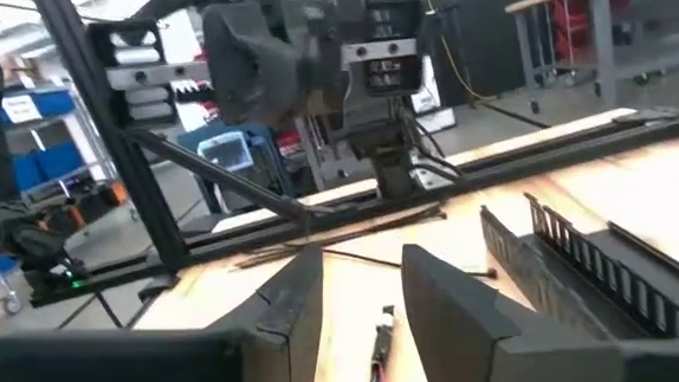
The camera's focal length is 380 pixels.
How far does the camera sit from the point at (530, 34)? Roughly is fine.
I'd estimate 3.48 m.
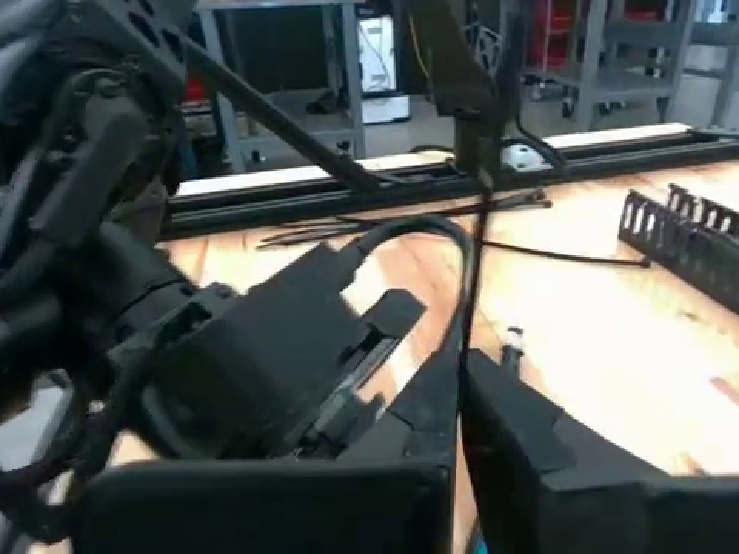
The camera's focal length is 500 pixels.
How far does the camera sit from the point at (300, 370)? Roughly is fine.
I'd estimate 0.16 m.
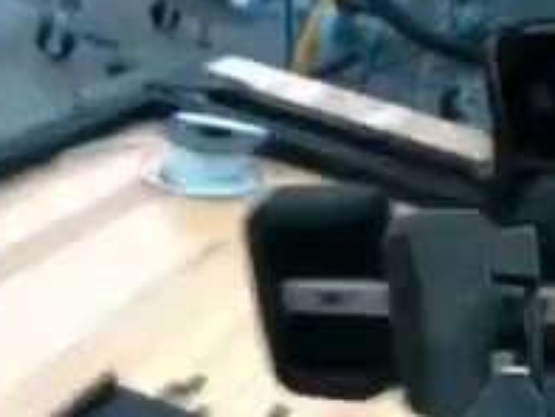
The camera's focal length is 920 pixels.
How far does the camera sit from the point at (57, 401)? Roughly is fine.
I'd estimate 0.44 m.
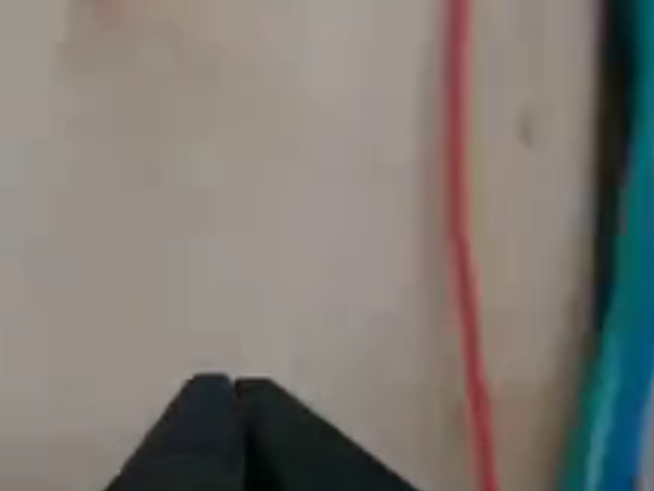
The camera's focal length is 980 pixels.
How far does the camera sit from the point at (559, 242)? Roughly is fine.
I'd estimate 0.20 m.
